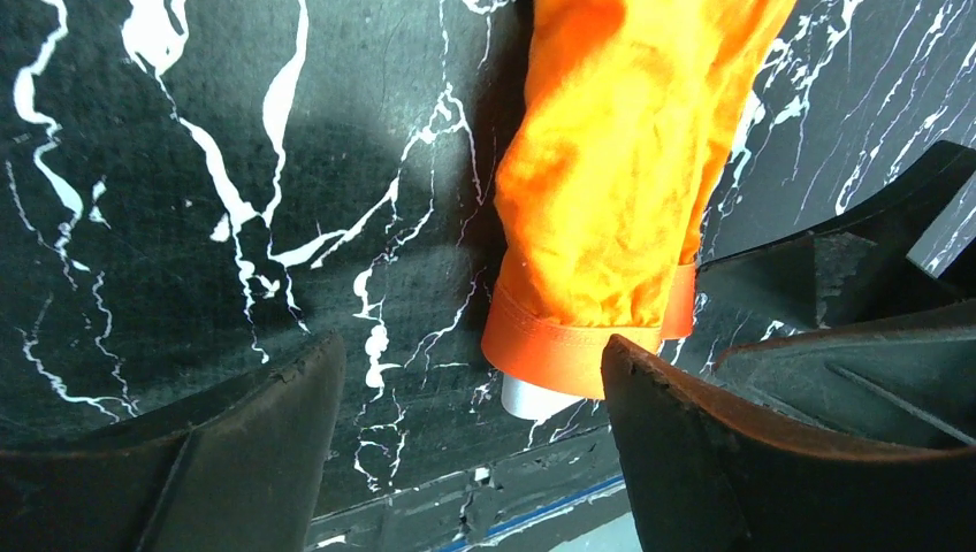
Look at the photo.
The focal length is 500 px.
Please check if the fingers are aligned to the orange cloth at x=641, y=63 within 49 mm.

no

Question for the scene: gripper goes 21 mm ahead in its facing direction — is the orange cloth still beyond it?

yes

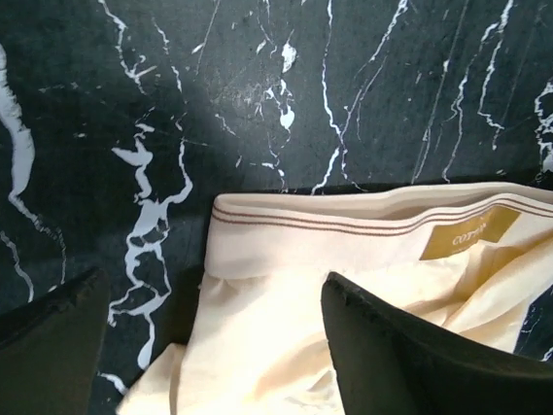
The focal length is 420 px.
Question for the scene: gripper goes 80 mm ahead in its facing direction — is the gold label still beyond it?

no

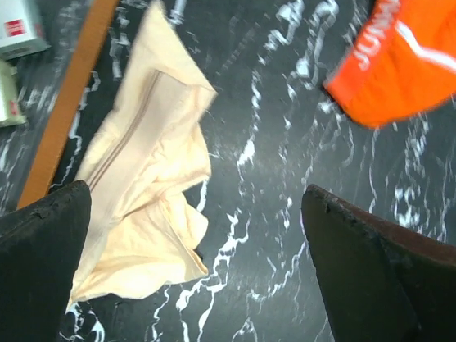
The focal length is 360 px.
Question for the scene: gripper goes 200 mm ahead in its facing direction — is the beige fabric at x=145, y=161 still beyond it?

no

